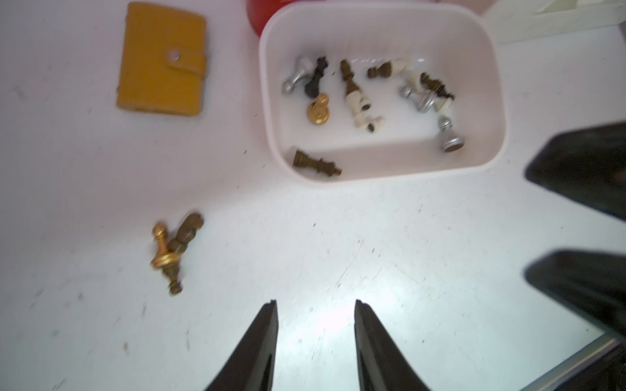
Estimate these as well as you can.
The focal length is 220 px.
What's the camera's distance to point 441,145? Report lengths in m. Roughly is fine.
about 0.28 m

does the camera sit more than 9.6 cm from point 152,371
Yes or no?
yes

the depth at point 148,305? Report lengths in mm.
about 219 mm

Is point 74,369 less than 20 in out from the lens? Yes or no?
yes

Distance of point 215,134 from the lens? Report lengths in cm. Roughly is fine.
about 24 cm

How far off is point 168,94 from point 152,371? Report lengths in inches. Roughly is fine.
about 10 in

